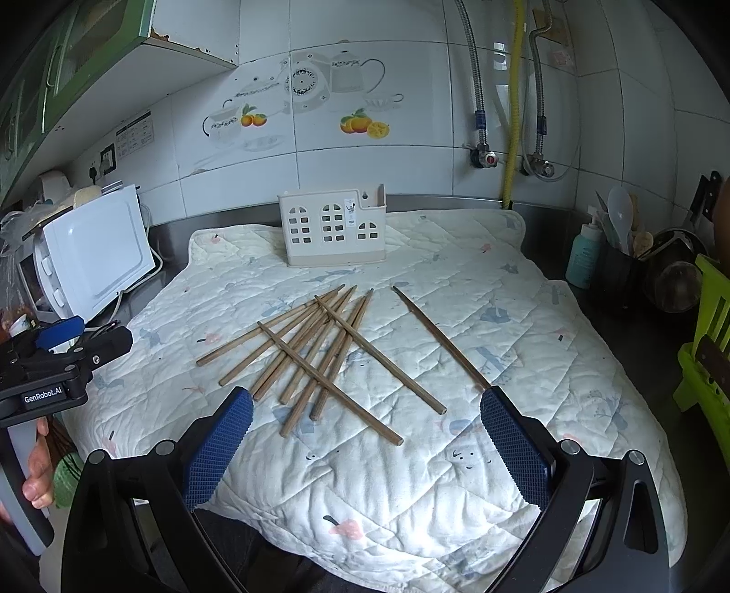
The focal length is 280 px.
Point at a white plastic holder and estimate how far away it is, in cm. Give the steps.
Position in the image: (336, 227)
Edge pixels: (284, 231), (385, 222)
Apparent span = √((385 - 284)² + (231 - 222)²) = 101 px
Physical span ≈ 18.8 cm
Distance from the camera = focal length · physical span / apparent span = 280 · 18.8 / 101 = 52.1 cm
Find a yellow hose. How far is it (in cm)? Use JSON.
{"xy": [515, 128], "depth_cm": 42.1}
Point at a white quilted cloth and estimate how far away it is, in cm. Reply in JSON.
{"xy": [429, 513], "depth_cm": 16.1}
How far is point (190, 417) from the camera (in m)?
0.231
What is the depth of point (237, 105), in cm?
45.6
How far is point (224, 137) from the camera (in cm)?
49.8
